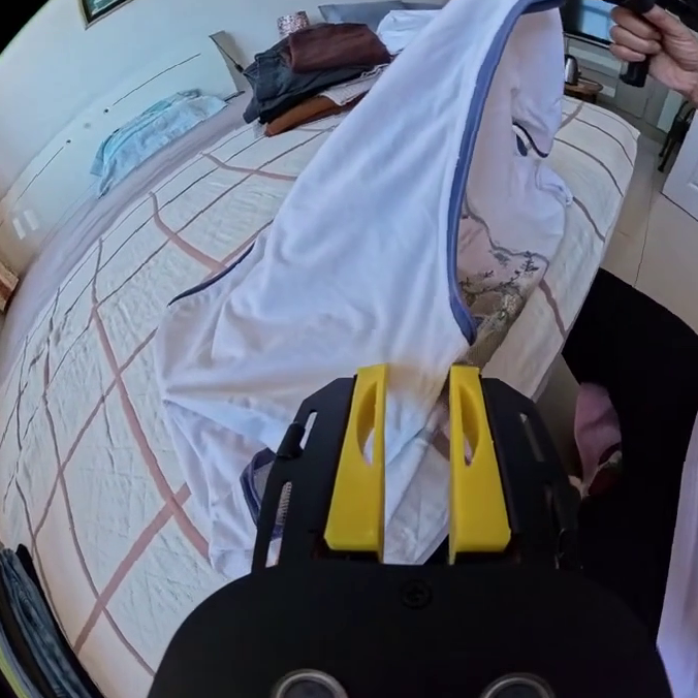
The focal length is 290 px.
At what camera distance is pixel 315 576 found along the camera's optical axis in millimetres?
48

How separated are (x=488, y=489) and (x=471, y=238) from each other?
0.784 feet

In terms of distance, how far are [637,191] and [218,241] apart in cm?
210.4

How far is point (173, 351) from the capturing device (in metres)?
0.254

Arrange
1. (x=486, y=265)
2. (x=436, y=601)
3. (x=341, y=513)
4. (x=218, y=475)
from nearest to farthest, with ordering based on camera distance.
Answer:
(x=436, y=601) → (x=341, y=513) → (x=218, y=475) → (x=486, y=265)

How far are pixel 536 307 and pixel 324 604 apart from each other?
0.857 feet

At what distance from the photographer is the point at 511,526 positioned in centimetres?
5.4

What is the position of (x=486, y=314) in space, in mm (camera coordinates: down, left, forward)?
(-29, -108, 211)

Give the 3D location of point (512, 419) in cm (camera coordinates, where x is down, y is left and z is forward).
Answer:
(2.3, -5.2, 8.2)

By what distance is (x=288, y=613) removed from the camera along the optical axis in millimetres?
41

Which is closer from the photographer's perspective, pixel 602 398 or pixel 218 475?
pixel 218 475

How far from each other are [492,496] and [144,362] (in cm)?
33.4

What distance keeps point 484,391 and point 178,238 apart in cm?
48.9

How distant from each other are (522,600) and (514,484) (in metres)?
0.033

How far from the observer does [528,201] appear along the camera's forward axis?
0.256 meters

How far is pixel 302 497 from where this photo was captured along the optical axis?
7.1 centimetres

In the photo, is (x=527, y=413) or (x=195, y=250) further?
(x=195, y=250)

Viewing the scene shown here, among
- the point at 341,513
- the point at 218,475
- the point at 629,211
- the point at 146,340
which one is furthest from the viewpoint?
the point at 629,211

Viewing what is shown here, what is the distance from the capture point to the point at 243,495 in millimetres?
179

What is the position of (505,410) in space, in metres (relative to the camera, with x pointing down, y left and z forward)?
(0.020, -0.052, 0.086)

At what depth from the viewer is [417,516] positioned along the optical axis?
0.563 feet

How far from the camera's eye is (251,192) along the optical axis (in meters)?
0.409

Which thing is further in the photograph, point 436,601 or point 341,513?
point 341,513
